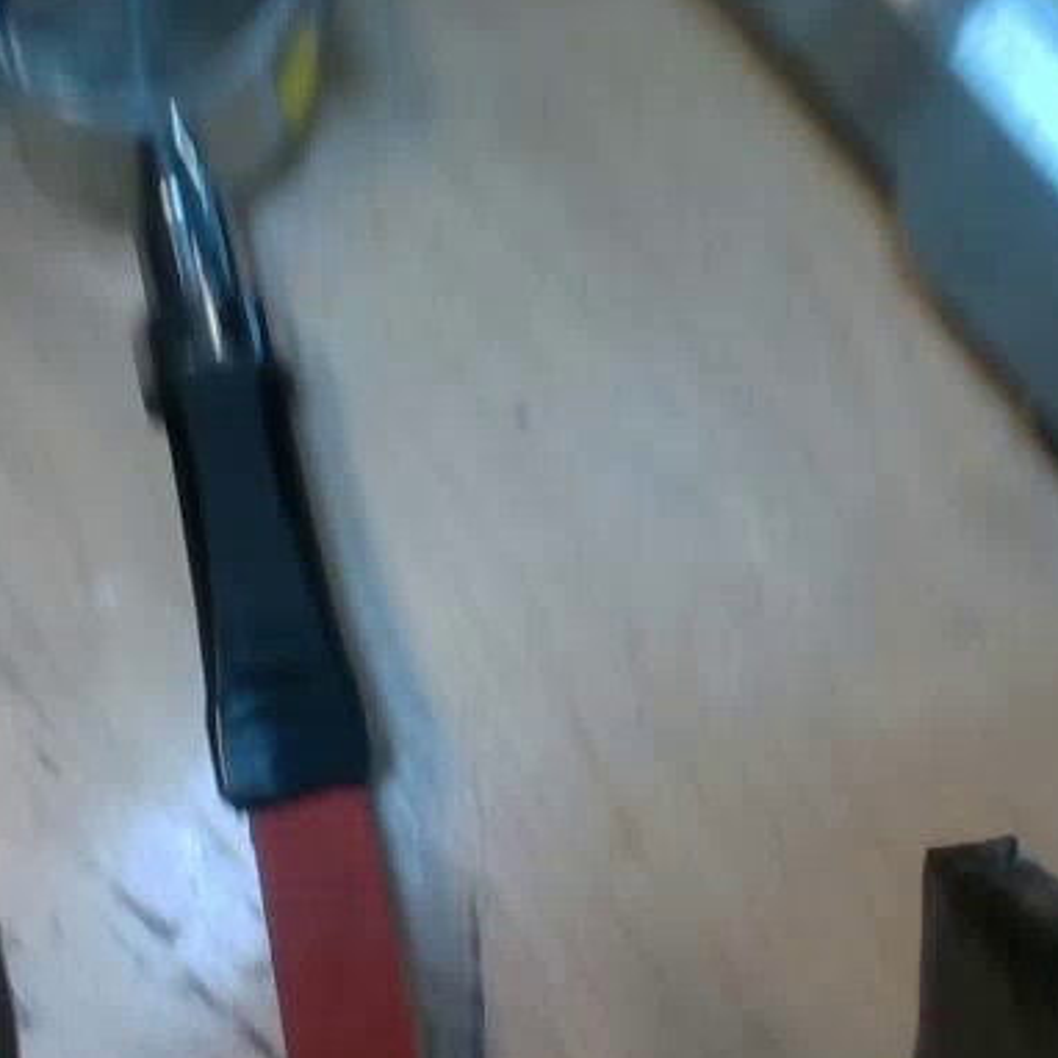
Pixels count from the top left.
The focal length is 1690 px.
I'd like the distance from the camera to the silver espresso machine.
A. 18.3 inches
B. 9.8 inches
B
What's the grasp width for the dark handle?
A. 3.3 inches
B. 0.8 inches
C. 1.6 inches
B
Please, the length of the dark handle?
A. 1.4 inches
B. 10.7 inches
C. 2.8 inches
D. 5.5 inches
C
